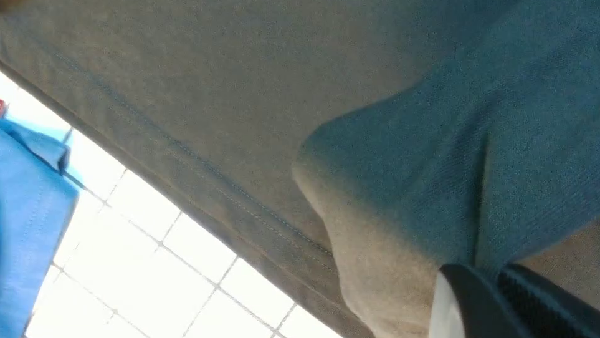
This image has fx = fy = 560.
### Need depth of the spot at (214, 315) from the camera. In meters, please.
Approx. 0.305 m

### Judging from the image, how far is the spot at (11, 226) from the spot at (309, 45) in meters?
Approx. 0.193 m

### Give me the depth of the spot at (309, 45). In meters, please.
Approx. 0.291 m

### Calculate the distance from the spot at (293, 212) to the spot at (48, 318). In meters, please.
Approx. 0.158 m

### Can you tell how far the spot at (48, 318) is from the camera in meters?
Approx. 0.319 m

